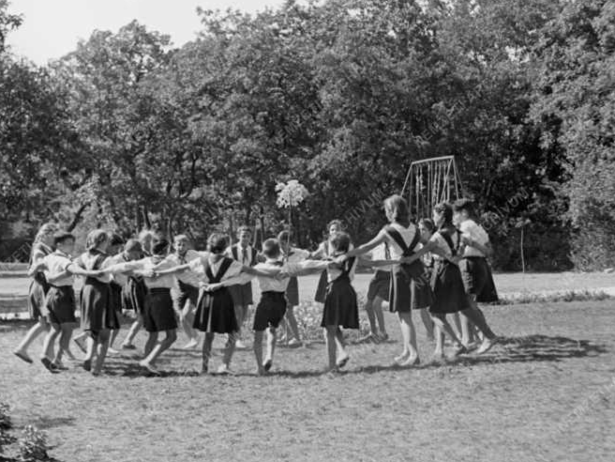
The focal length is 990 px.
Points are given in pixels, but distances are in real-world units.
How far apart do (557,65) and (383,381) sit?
3236cm

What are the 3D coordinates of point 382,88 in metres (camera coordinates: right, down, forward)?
(3.25, -6.12, 42.35)

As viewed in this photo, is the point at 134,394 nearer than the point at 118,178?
Yes

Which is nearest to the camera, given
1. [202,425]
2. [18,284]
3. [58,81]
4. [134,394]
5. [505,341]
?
[202,425]

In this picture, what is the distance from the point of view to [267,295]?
11636 mm

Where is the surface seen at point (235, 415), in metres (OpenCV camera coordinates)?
(-0.68, 1.74, 9.36)

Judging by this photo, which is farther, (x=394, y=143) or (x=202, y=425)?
(x=394, y=143)

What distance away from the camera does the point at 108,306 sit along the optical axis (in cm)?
1183

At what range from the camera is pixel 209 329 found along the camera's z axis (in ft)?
38.0

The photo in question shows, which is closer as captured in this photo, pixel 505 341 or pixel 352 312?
pixel 352 312

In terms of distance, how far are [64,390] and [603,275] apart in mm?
23508

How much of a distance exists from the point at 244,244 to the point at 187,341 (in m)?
2.16

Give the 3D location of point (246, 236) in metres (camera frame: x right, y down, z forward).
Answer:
(-0.86, 0.07, 13.85)

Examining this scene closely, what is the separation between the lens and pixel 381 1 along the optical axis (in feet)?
148

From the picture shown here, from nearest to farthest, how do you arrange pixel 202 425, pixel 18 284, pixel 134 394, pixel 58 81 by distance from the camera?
pixel 202 425 < pixel 134 394 < pixel 58 81 < pixel 18 284

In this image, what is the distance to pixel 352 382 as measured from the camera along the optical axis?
11.0 metres

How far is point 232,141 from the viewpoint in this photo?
44416mm

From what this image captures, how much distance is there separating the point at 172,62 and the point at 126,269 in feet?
133

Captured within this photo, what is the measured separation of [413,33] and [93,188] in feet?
54.6

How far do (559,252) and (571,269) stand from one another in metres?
1.44

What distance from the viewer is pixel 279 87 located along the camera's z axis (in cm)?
4572

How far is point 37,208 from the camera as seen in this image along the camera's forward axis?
2236cm

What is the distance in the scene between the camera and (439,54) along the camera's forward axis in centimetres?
4328
